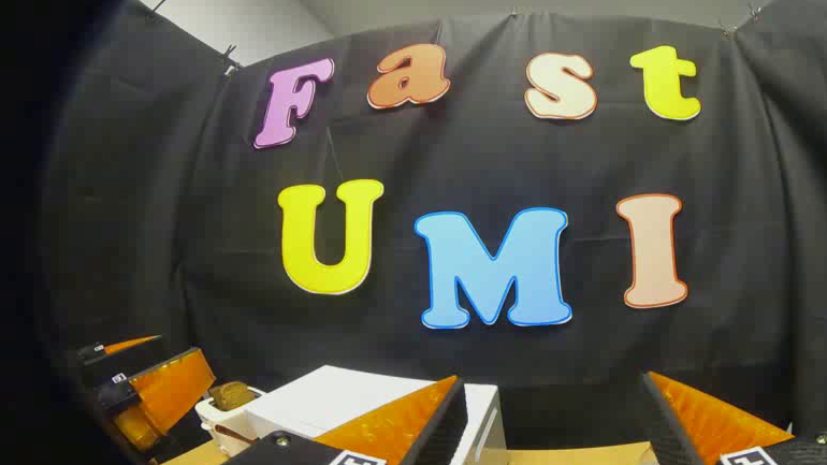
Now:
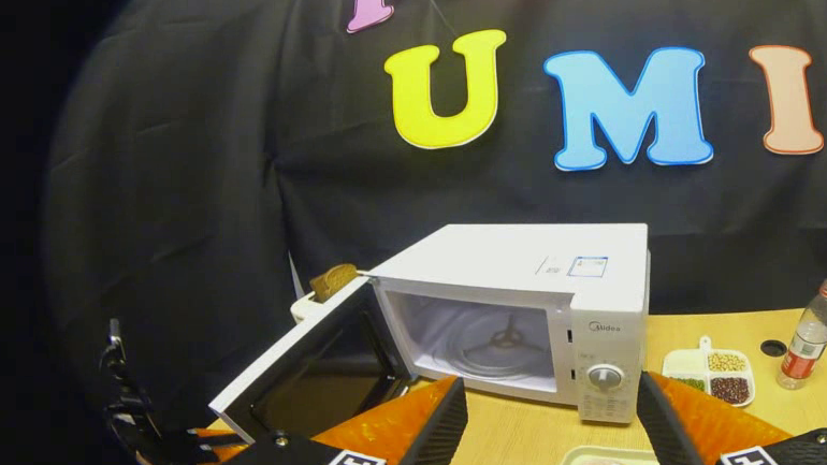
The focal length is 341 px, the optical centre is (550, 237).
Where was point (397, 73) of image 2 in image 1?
[288, 209]
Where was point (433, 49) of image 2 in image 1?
[320, 191]
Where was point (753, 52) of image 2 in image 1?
[620, 205]
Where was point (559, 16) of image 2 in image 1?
[437, 165]
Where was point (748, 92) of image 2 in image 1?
[610, 249]
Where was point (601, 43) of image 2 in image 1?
[472, 200]
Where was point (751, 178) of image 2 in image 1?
[611, 332]
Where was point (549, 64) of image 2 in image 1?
[419, 224]
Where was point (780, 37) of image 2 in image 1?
[653, 180]
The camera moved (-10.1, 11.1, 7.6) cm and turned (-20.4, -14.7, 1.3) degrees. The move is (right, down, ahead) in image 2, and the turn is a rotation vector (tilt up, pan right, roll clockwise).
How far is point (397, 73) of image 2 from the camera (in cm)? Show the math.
In image 1: (288, 209)
Lens distortion: too large to triangulate
Estimated depth ≈ 63.9 cm
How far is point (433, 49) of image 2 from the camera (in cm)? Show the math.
In image 1: (320, 191)
Lens distortion: too large to triangulate
Estimated depth ≈ 61.2 cm
